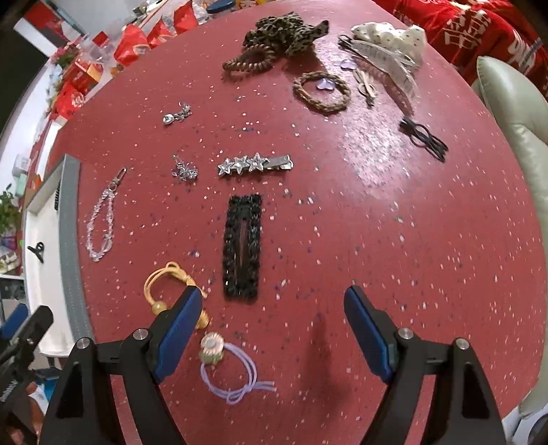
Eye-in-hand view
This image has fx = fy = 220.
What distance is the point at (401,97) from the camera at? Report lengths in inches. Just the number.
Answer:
6.9
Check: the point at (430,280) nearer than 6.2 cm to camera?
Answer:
no
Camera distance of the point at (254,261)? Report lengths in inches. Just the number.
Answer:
6.2
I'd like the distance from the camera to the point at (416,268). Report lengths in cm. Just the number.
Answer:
14.2
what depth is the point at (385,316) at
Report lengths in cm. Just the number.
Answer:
8.2
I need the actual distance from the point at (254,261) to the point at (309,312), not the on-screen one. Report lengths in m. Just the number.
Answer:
0.055
